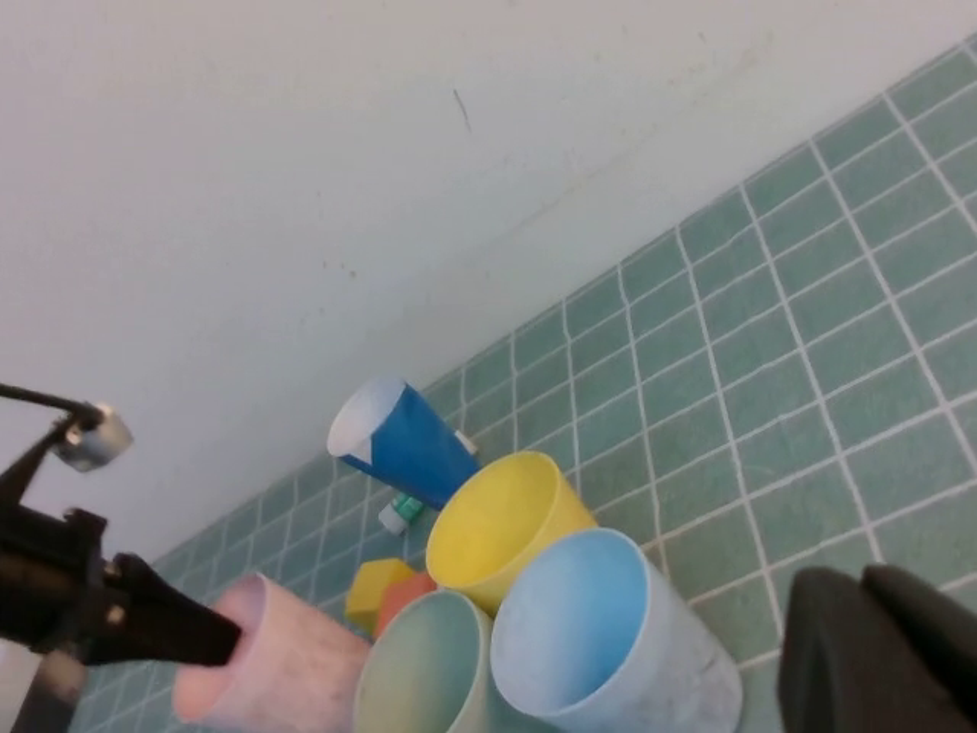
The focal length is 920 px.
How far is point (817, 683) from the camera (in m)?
0.097
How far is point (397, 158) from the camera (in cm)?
61.6
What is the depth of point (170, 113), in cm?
60.4
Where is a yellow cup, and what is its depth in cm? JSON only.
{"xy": [516, 504], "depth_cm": 46.8}
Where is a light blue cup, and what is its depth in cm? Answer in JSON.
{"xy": [599, 648], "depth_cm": 40.1}
